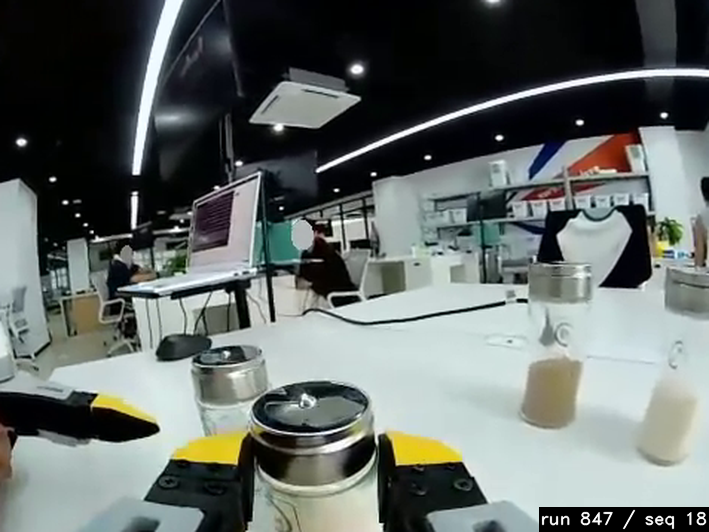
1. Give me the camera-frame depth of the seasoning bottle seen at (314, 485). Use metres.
Approx. 0.083 m
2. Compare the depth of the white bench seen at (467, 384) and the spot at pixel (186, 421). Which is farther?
The white bench seen at (467, 384)
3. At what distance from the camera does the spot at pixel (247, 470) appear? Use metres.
Approx. 0.081 m
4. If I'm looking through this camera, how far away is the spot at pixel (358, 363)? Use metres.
Approx. 0.385 m
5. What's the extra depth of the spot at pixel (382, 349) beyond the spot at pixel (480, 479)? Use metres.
Approx. 0.283 m
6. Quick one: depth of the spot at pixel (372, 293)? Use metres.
Approx. 4.245 m
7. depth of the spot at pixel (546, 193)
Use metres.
Approx. 4.181 m
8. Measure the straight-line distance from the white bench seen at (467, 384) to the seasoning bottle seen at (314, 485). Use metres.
Approx. 0.250 m
